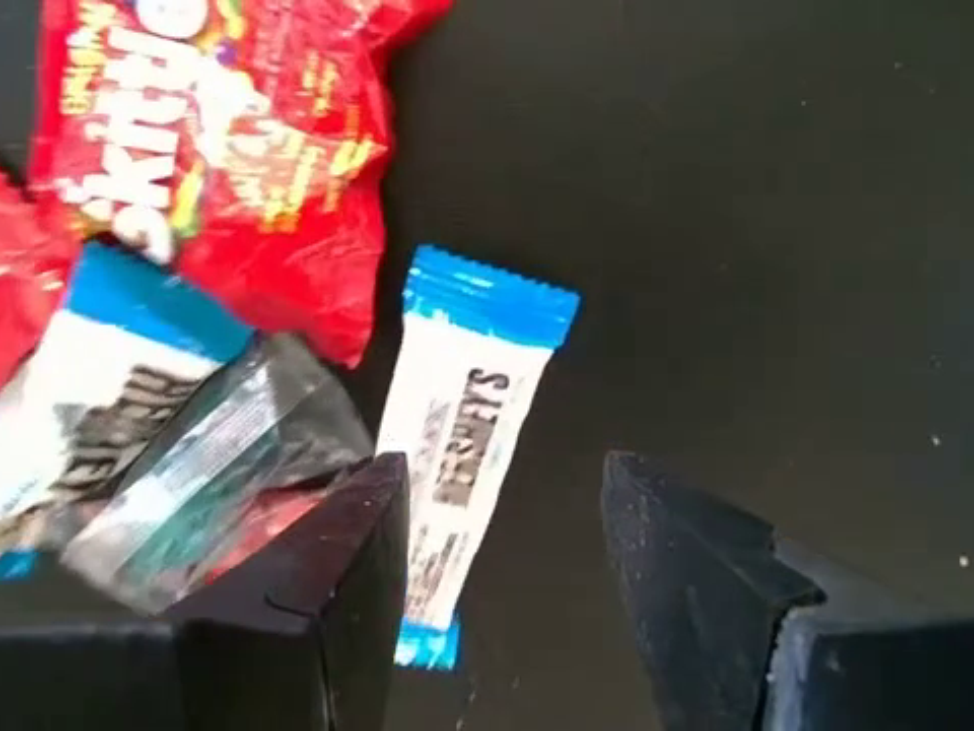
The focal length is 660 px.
you're the gripper. is the blue-and-white bar seen at column 461, row 437 less than 0.04 metres from your fingertips? True or false?
true
